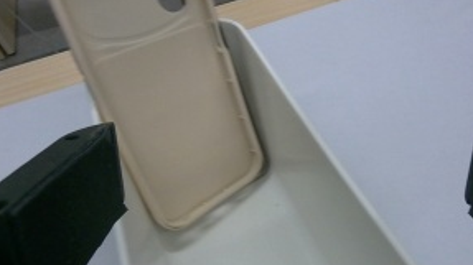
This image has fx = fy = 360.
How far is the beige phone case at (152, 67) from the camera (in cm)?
21.0
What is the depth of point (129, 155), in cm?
19.9
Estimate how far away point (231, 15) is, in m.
0.45
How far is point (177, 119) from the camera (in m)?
0.22
